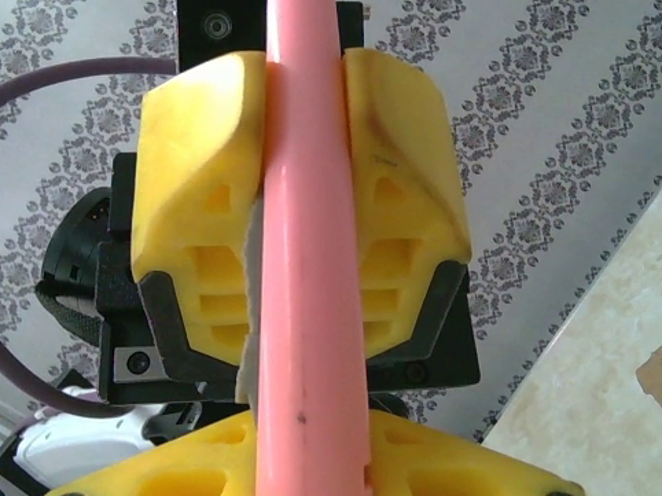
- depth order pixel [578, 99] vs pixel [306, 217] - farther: pixel [578, 99]
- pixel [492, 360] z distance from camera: 75 centimeters
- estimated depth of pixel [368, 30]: 68 centimeters
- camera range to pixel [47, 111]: 68 centimeters
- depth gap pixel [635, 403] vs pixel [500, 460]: 42 centimeters
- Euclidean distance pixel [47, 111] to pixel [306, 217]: 73 centimeters
